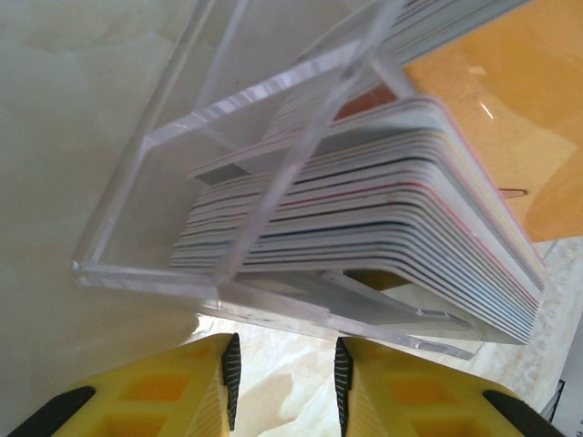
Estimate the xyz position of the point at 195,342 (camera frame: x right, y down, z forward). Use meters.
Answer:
(-0.021, 0.028, 0.083)

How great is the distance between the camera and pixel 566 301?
1.387ft

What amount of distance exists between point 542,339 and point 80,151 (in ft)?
1.581

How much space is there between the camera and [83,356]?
8.2 centimetres

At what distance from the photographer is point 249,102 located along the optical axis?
9.0 centimetres

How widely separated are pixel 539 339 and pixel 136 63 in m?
0.464

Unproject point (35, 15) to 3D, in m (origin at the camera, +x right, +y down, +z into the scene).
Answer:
(-0.043, -0.036, 0.061)

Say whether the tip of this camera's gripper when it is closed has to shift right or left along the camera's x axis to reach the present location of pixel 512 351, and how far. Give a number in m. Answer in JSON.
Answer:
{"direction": "right", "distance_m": 0.206}

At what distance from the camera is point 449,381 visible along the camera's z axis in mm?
67

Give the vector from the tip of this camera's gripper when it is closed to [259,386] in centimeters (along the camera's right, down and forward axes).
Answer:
(-1.0, 2.2, 2.8)

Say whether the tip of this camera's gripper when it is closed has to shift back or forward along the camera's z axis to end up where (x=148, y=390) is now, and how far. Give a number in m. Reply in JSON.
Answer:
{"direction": "back", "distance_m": 0.023}

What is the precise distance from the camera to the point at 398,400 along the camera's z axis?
0.065m

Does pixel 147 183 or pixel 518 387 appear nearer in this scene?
pixel 147 183

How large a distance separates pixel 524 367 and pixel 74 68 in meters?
0.462

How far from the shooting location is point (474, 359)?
0.260 meters

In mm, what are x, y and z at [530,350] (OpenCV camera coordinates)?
(259, 137, 374)

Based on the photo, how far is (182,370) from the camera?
7.1cm

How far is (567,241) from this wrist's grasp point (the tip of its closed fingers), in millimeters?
374

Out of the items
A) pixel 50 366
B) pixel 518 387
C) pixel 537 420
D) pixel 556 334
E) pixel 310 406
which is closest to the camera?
pixel 537 420

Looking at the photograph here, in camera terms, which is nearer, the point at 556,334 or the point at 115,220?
the point at 115,220

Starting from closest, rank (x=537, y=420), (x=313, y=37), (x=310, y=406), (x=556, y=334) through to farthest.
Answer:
(x=537, y=420)
(x=313, y=37)
(x=310, y=406)
(x=556, y=334)

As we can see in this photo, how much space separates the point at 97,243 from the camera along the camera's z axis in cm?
7.7

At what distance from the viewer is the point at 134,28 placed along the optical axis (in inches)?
2.80

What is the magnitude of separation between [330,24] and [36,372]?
0.113 metres

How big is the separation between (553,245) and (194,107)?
0.353 m

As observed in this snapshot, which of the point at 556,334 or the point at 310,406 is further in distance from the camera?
the point at 556,334

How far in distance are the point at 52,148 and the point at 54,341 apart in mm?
42
